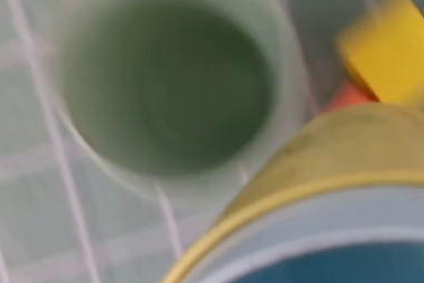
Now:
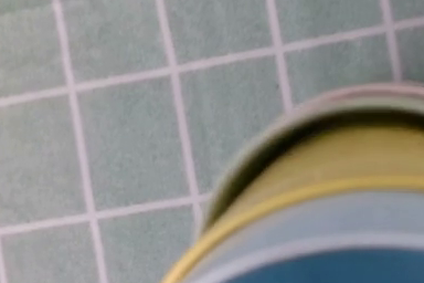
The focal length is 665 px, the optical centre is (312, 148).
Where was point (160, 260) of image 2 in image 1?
[36, 213]
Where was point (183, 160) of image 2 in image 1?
[48, 131]
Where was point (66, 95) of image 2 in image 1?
out of view
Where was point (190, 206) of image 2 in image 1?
[57, 167]
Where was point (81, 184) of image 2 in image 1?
out of view
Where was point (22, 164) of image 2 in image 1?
out of view
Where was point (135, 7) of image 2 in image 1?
out of view
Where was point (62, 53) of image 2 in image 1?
out of view
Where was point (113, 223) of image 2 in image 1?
out of view
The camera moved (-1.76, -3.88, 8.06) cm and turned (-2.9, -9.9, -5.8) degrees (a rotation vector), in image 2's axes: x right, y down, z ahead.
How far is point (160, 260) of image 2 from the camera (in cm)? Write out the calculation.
Match in image 1: (36, 213)
Lens distortion: small
Without the rotation = (36, 213) rotated by (2.9, 9.9, 5.8) degrees = (160, 156)
Parallax in y = 156 - 260 = -104 px
Pixels from centre = 156 - 148 = 8 px
Depth = (focal length * move down - pixels from centre * move ahead) / parallax = (665 * (-3.88) - 8 * 8.06) / (-104) = (-2580.2 - 64.48) / (-104) = -2644.68 / (-104) = 25.4 cm
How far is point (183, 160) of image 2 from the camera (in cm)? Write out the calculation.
Match in image 1: (48, 131)
Lens distortion: small
Without the rotation = (48, 131) rotated by (2.9, 9.9, 5.8) degrees = (177, 79)
Parallax in y = 79 - 160 = -81 px
Pixels from centre = 79 - 148 = -69 px
Depth = (focal length * move down - pixels from centre * move ahead) / parallax = (665 * (-3.88) - (-69) * 8.06) / (-81) = (-2580.2 - (-556.14)) / (-81) = -2024.06 / (-81) = 25.0 cm
